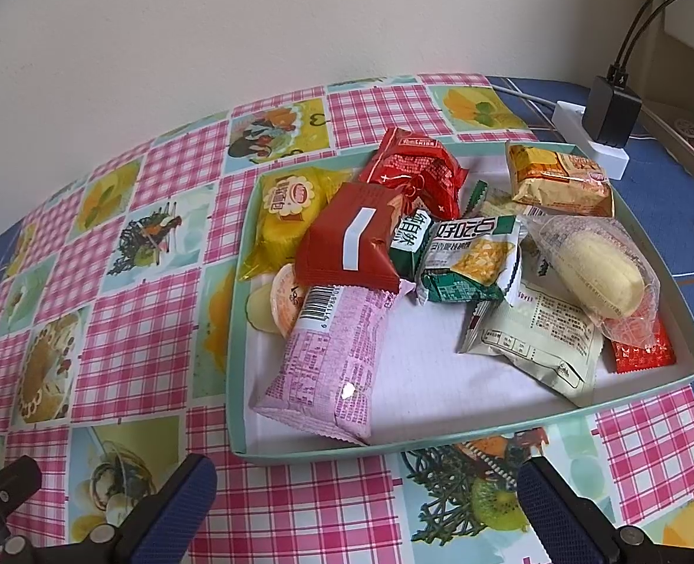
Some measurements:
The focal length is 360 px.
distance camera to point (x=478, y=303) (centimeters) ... 22.0
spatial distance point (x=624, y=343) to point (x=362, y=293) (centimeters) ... 16.5
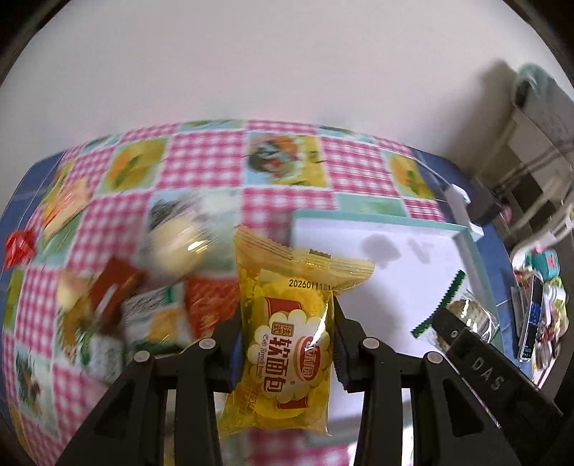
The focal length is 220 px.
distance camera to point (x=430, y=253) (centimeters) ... 26.7
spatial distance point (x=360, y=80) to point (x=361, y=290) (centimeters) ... 35.7
